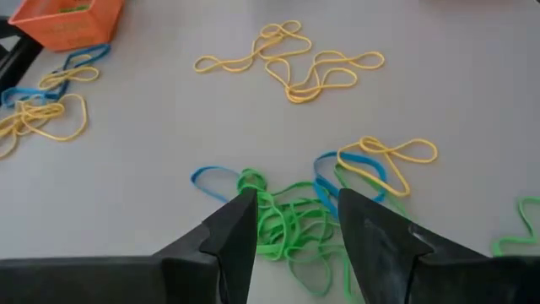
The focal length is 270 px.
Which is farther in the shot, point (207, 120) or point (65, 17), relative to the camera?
point (65, 17)

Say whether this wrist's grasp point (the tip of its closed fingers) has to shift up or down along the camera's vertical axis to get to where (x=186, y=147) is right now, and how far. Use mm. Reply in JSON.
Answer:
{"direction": "up", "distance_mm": 26}

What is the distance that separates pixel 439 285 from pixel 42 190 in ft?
1.140

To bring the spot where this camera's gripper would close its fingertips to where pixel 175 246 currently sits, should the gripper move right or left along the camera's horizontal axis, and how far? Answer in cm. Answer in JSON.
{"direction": "left", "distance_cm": 3.3}

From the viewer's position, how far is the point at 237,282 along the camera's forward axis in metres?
0.075

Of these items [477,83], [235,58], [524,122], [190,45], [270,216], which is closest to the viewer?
[270,216]

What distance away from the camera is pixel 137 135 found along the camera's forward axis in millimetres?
303

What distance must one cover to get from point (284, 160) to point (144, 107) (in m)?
0.187

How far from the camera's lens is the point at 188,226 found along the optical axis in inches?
9.34

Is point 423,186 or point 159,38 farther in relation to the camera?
point 159,38

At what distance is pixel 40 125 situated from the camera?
32.7cm

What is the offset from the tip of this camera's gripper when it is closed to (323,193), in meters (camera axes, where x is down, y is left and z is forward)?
(0.014, -0.032, 0.119)

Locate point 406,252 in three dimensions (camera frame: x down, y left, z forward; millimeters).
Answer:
(22, -30, 61)

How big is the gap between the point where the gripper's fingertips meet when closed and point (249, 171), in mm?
149

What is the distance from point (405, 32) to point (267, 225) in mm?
310

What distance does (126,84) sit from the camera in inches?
13.95

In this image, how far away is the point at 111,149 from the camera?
11.62 inches

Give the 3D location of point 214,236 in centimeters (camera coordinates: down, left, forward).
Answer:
(2.0, 1.4, 6.7)

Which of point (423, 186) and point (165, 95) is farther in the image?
point (165, 95)

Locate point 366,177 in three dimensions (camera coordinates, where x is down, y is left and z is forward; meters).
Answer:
(0.021, -0.084, 0.245)

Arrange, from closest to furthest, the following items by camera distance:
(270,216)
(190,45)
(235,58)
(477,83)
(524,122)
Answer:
(270,216) → (524,122) → (477,83) → (235,58) → (190,45)

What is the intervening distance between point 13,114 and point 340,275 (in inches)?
16.65

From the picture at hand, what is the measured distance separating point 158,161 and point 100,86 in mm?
166

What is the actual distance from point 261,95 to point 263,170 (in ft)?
0.325

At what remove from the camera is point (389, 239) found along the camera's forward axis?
67 mm

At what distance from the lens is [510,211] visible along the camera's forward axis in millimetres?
216

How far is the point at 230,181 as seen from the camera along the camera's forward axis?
0.846 ft
